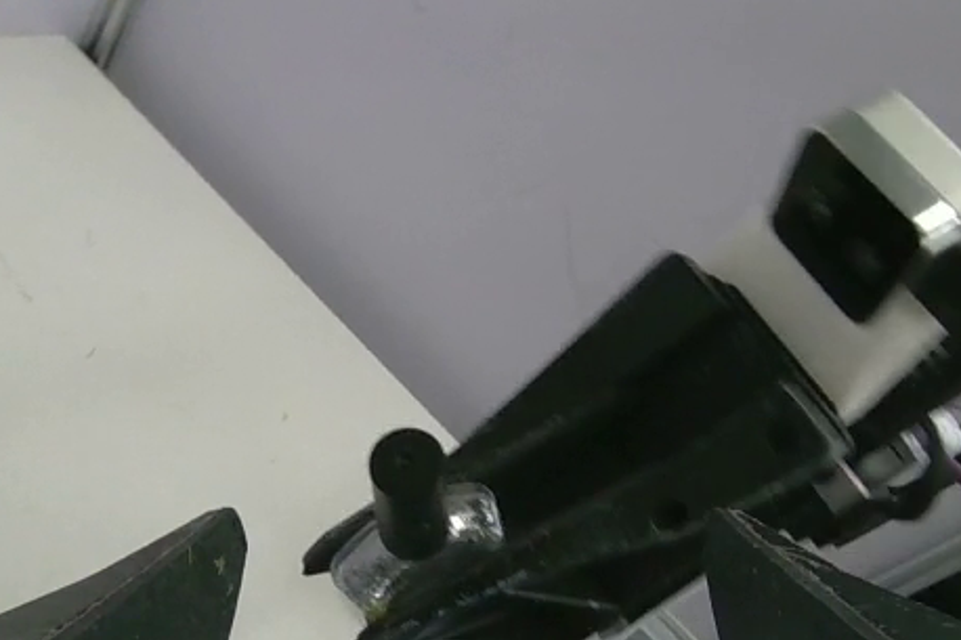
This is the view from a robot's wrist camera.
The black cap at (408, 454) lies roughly 0.7 inches from the fingertips.
